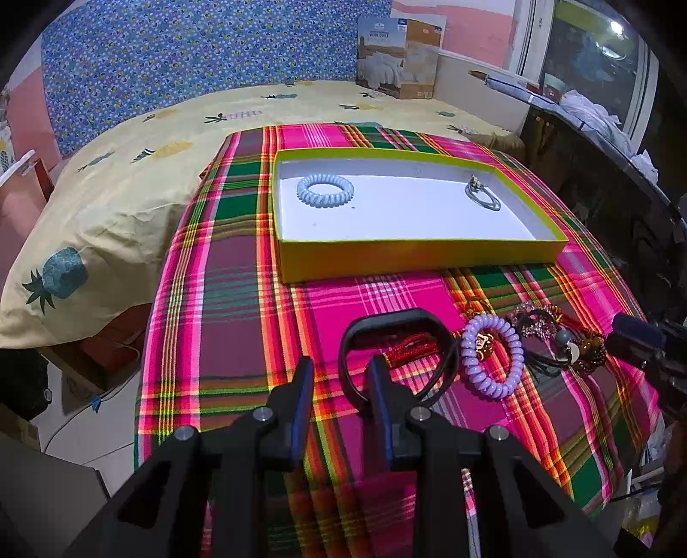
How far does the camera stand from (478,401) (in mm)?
126

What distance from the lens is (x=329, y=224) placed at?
205 millimetres

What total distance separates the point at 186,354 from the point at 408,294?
14.1 centimetres

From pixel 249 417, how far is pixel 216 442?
1.4cm

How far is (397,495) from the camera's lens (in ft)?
0.307

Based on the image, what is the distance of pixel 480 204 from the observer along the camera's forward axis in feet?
0.854

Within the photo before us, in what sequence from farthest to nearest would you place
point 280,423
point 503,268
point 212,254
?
point 503,268 → point 212,254 → point 280,423

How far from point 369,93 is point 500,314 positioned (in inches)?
56.38

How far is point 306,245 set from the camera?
14.5 centimetres

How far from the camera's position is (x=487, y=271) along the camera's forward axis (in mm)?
194

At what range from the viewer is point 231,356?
5.15 inches

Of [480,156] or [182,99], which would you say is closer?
[480,156]

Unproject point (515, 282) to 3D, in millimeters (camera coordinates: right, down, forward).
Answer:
(151, -10, 191)

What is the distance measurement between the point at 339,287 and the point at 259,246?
67 mm

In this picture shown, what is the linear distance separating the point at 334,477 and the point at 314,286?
0.112 meters

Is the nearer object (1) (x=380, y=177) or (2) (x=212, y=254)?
(2) (x=212, y=254)

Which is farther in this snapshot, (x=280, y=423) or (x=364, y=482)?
(x=364, y=482)

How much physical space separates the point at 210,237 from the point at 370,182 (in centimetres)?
16.7

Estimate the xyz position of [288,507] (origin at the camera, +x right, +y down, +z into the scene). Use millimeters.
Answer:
(-23, 93, 86)

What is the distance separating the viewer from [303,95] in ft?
3.076

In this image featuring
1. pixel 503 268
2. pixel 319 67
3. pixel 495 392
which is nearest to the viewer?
pixel 495 392

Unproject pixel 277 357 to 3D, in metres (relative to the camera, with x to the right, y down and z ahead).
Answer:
(-0.033, 0.033, 0.134)

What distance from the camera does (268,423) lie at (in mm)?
72
